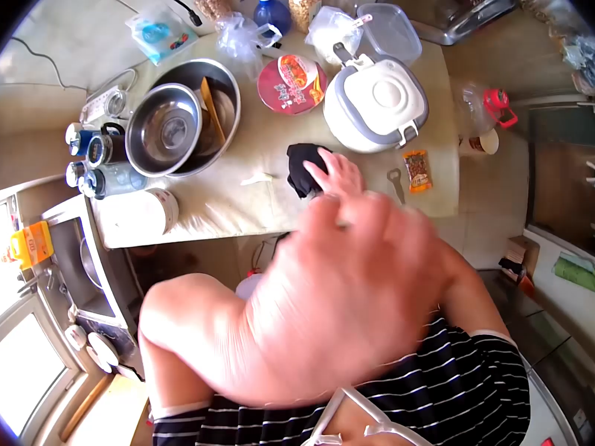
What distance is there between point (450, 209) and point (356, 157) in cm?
30.9

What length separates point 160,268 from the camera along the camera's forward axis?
172.3 centimetres

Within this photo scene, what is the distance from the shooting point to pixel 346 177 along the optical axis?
1.356 feet

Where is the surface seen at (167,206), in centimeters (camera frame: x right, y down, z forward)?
(-32.0, -4.4, 50.1)

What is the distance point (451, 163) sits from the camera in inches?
19.92

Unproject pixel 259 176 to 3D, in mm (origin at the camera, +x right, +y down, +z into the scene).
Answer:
(-92, -112, 545)

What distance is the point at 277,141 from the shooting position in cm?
52.3

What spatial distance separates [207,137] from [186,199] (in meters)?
0.18

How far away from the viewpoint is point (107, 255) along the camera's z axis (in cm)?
62.5

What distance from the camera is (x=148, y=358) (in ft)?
0.58

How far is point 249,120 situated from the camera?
1.682ft

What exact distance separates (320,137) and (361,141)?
120 millimetres

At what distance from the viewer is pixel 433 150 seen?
501 mm

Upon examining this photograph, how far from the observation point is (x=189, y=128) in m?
0.44

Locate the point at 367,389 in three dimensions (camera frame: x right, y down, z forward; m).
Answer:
(0.060, 0.146, 0.154)

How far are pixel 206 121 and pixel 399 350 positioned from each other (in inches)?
22.73
